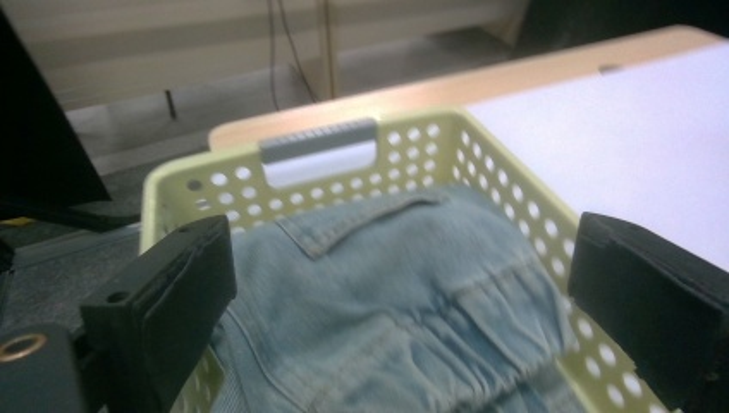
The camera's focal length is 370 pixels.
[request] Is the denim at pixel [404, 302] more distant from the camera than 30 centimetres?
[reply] no
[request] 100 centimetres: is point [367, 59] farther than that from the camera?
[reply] yes
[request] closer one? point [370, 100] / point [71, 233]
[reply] point [370, 100]
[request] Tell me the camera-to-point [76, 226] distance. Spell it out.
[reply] one hundred three centimetres
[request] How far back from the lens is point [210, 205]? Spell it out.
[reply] twenty-four centimetres
